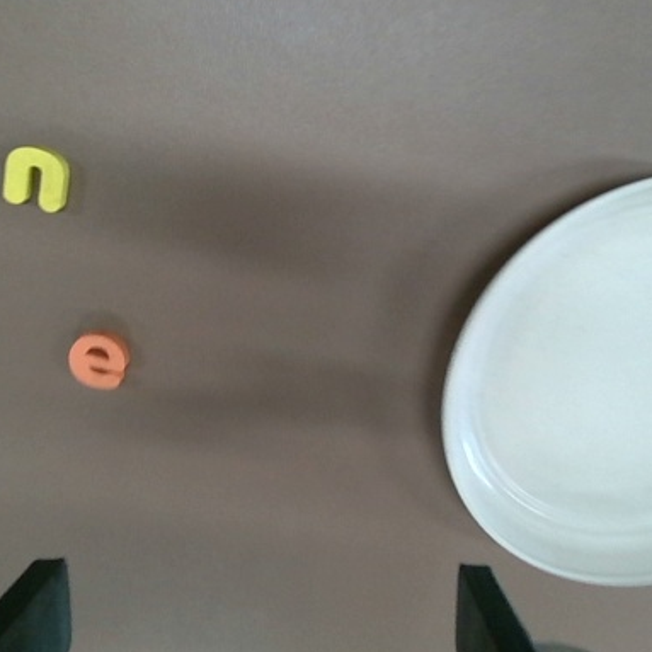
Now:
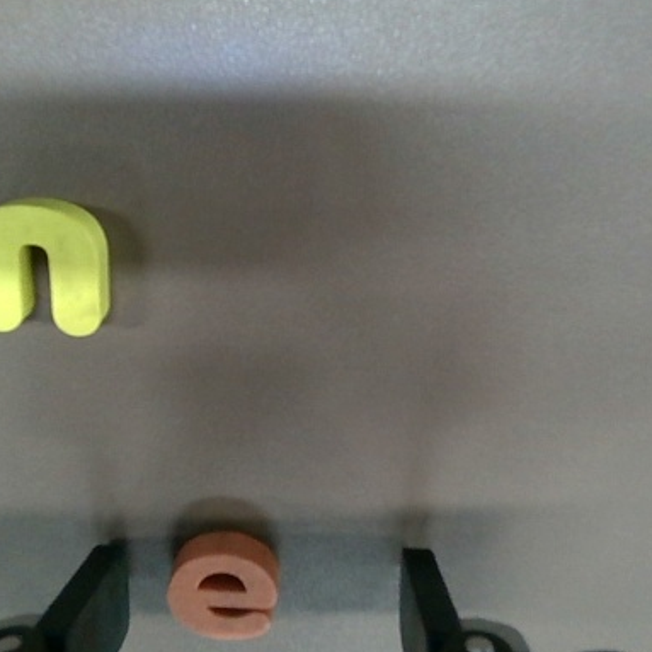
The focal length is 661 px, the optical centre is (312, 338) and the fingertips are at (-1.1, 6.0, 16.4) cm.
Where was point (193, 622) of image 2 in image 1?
[80, 374]
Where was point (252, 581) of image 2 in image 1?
[113, 354]
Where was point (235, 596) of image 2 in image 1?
[103, 362]
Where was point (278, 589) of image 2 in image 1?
[126, 361]
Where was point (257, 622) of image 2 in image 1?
[113, 378]
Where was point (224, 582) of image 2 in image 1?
[99, 353]
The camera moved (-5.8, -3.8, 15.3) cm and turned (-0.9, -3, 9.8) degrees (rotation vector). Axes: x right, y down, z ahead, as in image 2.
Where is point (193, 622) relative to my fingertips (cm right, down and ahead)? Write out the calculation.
In image 1: (80, 374)
Lens distortion: small
With the camera's turn undone = (80, 374) rotated by (0.9, 3, -9.8) degrees = (127, 398)
Shift in y = 398 - 622 = -224 px
Pixels from centre = 398 - 338 = 60 px
Depth = (focal length · move down - pixels from centre · move ahead) / shift = (661 · (-3.8) - 60 · 15.3) / (-224) = (-2511.8 - 918) / (-224) = -3429.8 / (-224) = 15.3 cm
Right of the camera = (x - centre x) · depth / focal length = (193 - 312) · 15.3 / 661 = -2.8 cm
Down from the camera = (y - centre y) · depth / focal length = (622 - 338) · 15.3 / 661 = 6.6 cm
From the fingertips = (right, down, depth) - fingertips = (-2.8, 6.6, 15.3) - (-1.1, 6.0, 16.4) = (-1.7, 0.6, -1.1) cm
Is that point where the fingertips would close? yes
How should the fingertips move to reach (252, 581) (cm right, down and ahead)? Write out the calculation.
In image 1: (113, 354)
Lens distortion: small
With the camera's turn undone = (113, 354) rotated by (0.9, 3, -9.8) degrees = (155, 374)
Shift in y = 374 - 581 = -207 px
Pixels from centre = 374 - 338 = 36 px
Depth = (focal length · move down - pixels from centre · move ahead) / shift = (661 · (-3.8) - 36 · 15.3) / (-207) = (-2511.8 - 550.8) / (-207) = -3062.6 / (-207) = 14.8 cm
Right of the camera = (x - centre x) · depth / focal length = (252 - 312) · 14.8 / 661 = -1.3 cm
Down from the camera = (y - centre y) · depth / focal length = (581 - 338) · 14.8 / 661 = 5.4 cm
From the fingertips = (right, down, depth) - fingertips = (-1.3, 5.4, 14.8) - (-1.1, 6.0, 16.4) = (-0.2, -0.6, -1.6) cm
Is that point where the fingertips would close? yes
